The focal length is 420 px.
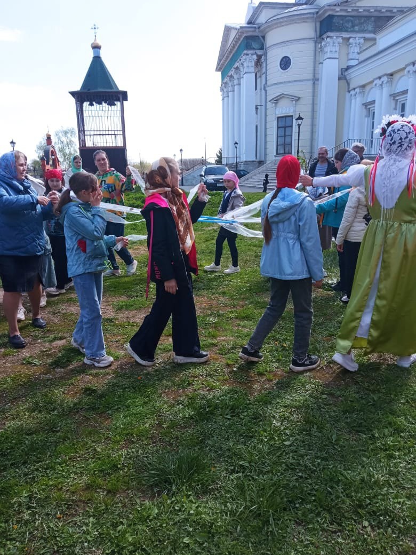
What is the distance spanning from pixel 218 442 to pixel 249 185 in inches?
1176

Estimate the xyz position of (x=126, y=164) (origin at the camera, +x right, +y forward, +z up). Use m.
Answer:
(-3.94, 20.08, 5.43)

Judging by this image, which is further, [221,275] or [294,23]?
[294,23]

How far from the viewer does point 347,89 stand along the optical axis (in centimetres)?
3150

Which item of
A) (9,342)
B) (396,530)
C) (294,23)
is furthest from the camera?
(294,23)

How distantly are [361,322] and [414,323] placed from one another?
0.43 m

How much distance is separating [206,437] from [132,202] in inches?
695

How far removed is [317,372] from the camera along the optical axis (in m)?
3.90

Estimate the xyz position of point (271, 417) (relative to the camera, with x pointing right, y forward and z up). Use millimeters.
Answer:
(480, 3172, -1060)

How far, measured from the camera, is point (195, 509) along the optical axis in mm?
2311

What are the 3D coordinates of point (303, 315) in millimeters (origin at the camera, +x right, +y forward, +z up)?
(856, 3732, -341)

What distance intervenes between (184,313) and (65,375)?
1.28 meters

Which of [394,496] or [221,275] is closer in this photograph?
[394,496]

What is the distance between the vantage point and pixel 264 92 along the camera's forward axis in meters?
36.5

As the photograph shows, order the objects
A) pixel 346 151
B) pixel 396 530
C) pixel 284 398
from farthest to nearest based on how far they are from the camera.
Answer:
pixel 346 151 > pixel 284 398 > pixel 396 530

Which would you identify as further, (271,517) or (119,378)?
(119,378)

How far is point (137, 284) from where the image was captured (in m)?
7.07

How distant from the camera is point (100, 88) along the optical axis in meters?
20.1

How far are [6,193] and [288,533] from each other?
12.9 ft

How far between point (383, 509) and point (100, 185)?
634cm

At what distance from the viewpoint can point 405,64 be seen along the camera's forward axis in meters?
22.3

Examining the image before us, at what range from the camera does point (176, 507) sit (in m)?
2.33

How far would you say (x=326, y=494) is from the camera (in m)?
2.39
